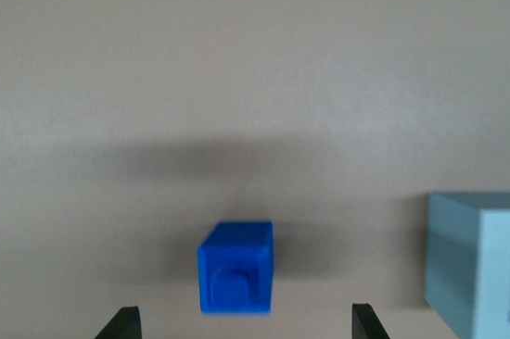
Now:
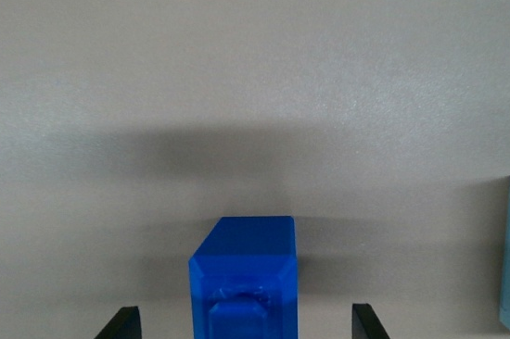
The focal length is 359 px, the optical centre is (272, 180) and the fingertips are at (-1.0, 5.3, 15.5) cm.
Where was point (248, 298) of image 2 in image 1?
[237, 274]
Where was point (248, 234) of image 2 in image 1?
[237, 231]
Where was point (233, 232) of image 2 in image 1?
[228, 231]
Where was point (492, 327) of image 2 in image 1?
[418, 303]
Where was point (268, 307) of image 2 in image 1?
[250, 280]
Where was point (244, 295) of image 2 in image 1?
[234, 272]
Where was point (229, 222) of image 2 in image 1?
[225, 224]
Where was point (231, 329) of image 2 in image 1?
[225, 295]
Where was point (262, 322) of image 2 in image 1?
[246, 291]
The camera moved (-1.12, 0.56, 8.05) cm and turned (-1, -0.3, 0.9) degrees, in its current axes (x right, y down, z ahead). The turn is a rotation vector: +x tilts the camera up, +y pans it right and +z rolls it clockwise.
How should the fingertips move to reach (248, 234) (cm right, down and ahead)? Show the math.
Same point in image 1: (237, 231)
Lens distortion: small
With the camera's turn undone = (237, 231) rotated by (1, 0.3, -0.9) degrees = (240, 225)
Parallax in y = 225 - 234 = -9 px, too small to triangulate
Estimated depth: about 18.2 cm
Right of the camera = (x - centre x) * depth / focal length = (248 - 272) * 18.2 / 359 = -1.2 cm
Down from the camera = (y - centre y) * depth / focal length = (234 - 180) * 18.2 / 359 = 2.7 cm
Offset = (right, down, depth) - fingertips = (-1.2, 2.7, 18.2) - (-1.0, 5.3, 15.5) = (-0.2, -2.6, 2.7) cm
Is that point where the fingertips would close? no
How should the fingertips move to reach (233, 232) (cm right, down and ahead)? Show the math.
Same point in image 1: (228, 231)
Lens distortion: small
With the camera's turn undone = (228, 231) rotated by (1, 0.3, -0.9) degrees = (231, 225)
Parallax in y = 225 - 232 = -7 px, too small to triangulate
Estimated depth: about 18.7 cm
Right of the camera = (x - centre x) * depth / focal length = (233 - 272) * 18.7 / 359 = -2.0 cm
Down from the camera = (y - centre y) * depth / focal length = (232 - 180) * 18.7 / 359 = 2.7 cm
Offset = (right, down, depth) - fingertips = (-2.0, 2.7, 18.7) - (-1.0, 5.3, 15.5) = (-1.0, -2.6, 3.2) cm
Is that point where the fingertips would close? no
